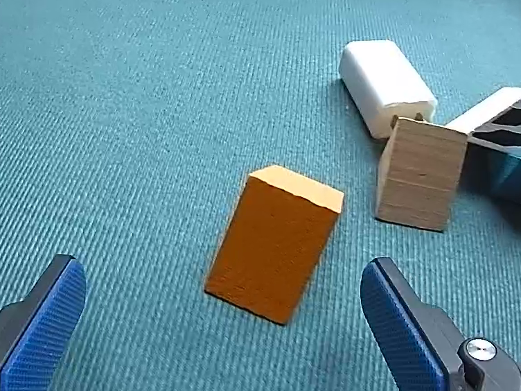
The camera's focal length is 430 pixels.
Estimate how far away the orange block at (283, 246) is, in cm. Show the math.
True size ~ 3.0 cm
Edges: (228, 224), (318, 261)
Size in pixels = sqrt((318 - 228)**2 + (261 - 224)**2) = 97 px
Distance = focal length * true size / size in pixels = 430 * 3.0 / 97 = 13.3 cm
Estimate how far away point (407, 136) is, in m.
0.14
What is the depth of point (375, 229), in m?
0.15
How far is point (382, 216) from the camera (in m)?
0.15
